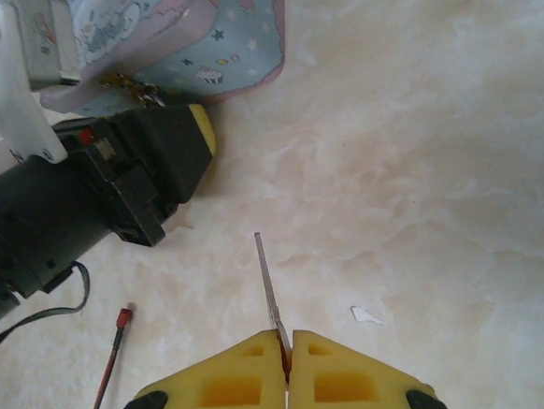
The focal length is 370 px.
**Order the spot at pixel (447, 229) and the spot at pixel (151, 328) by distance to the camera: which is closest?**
The spot at pixel (447, 229)

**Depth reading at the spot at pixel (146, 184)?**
18.9 cm

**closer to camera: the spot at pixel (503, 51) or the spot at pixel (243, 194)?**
The spot at pixel (503, 51)

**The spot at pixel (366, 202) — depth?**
18.3 cm

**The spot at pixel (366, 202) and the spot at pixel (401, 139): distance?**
3.4 cm

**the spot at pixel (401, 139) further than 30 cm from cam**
No

